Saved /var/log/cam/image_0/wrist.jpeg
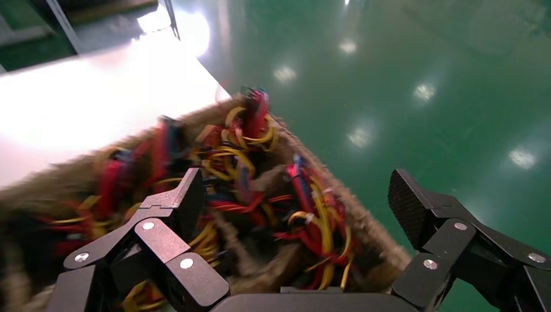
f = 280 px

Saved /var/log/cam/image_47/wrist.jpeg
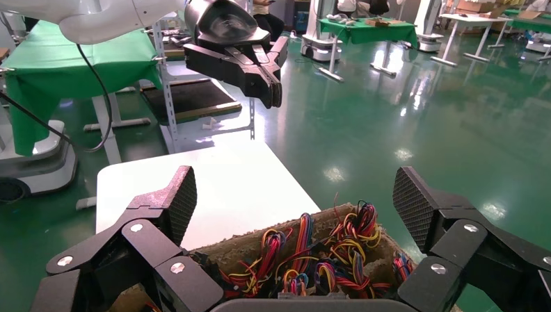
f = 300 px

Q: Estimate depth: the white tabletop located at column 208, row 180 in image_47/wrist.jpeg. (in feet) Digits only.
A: 3
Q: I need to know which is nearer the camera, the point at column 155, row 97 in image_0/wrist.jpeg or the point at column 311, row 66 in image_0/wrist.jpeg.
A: point at column 155, row 97 in image_0/wrist.jpeg
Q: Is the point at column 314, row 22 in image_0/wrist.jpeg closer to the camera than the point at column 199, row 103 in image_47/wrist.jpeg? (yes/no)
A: No.
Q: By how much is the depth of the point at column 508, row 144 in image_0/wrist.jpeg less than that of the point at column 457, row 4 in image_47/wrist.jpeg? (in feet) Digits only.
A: 9
